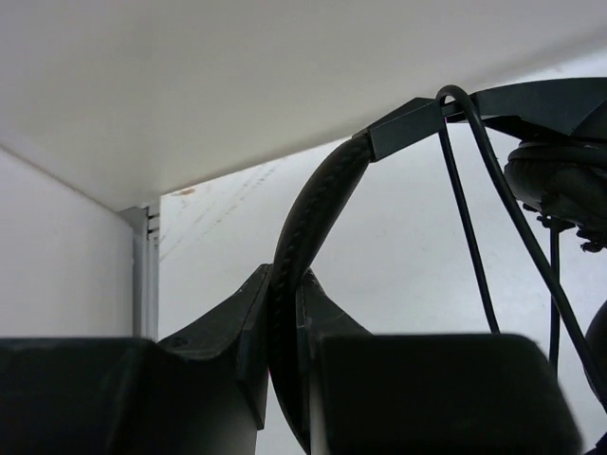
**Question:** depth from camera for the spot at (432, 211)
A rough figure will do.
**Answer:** 0.51 m

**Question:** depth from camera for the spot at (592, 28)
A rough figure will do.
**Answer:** 0.50 m

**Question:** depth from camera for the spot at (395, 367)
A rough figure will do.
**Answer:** 0.03 m

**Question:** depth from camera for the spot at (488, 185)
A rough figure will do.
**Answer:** 0.50 m

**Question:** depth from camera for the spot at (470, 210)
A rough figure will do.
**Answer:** 0.49 m

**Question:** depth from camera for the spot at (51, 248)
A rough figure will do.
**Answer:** 0.55 m

